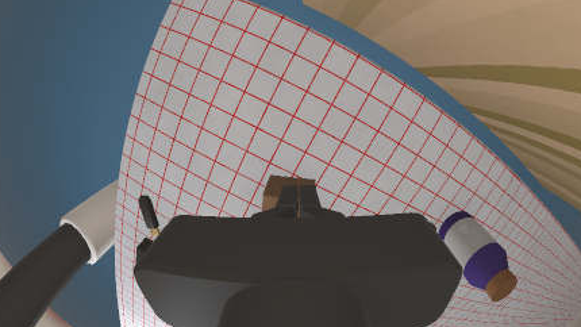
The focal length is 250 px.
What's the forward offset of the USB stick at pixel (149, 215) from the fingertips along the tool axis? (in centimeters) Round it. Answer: 8
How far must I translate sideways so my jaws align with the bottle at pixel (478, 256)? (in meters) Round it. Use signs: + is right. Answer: 0.16
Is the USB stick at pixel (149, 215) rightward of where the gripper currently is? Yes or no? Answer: no
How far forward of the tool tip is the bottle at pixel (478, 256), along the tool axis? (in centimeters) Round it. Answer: 1
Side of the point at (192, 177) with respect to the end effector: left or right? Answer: left
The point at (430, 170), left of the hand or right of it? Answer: right
